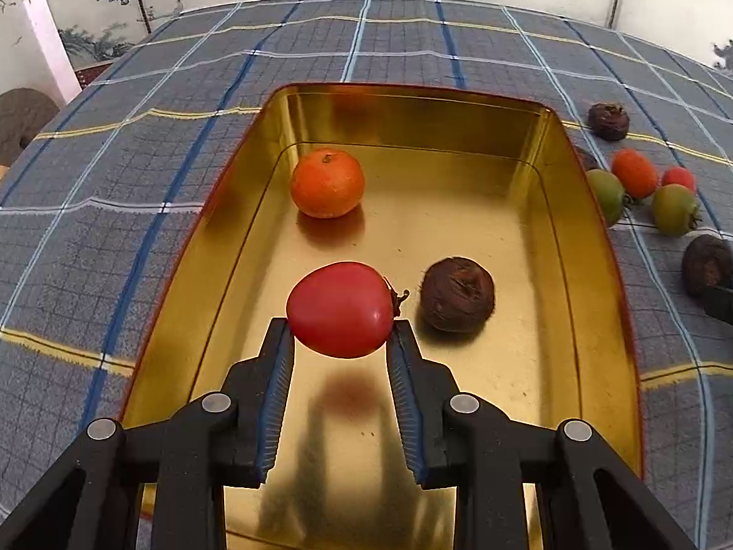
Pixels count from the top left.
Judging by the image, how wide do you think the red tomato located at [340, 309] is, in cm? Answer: 3.1
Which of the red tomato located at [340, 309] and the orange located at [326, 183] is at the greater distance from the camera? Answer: orange
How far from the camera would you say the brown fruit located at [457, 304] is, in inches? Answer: 6.2
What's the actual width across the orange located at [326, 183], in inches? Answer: 1.6
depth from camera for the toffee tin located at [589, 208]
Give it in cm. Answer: 15.5
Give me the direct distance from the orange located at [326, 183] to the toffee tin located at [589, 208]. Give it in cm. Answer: 13.3
